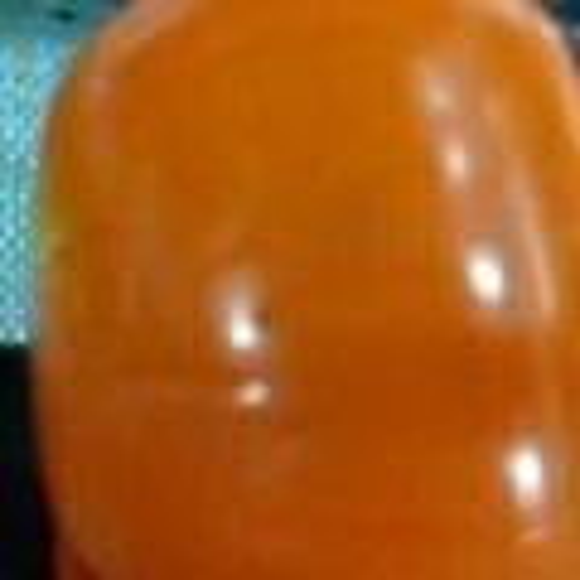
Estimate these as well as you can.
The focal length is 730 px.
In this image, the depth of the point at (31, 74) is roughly 10.8 cm.
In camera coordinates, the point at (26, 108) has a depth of 10.9 cm.
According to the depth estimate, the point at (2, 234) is 11.3 cm from the camera.
